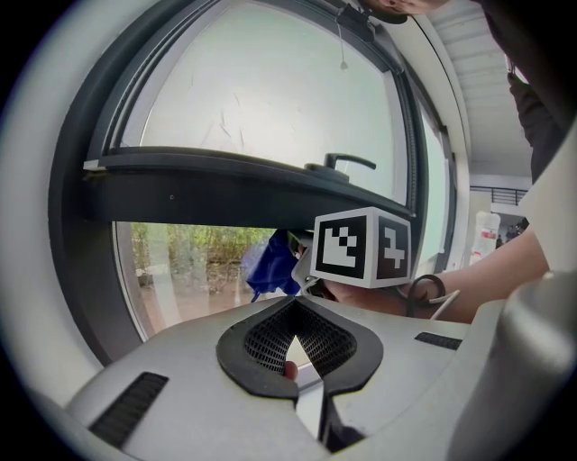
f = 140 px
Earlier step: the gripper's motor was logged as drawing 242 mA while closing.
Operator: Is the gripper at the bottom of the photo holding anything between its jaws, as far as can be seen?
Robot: No, nothing can clearly be seen held between its jaws.
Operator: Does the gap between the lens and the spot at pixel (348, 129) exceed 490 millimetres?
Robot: no
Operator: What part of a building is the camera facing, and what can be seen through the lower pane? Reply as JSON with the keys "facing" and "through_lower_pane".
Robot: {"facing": "window", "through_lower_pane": "green plants and bare ground"}
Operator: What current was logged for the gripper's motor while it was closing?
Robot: 242 mA
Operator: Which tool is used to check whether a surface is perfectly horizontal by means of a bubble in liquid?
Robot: A spirit level
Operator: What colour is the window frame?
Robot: The window frame is black.
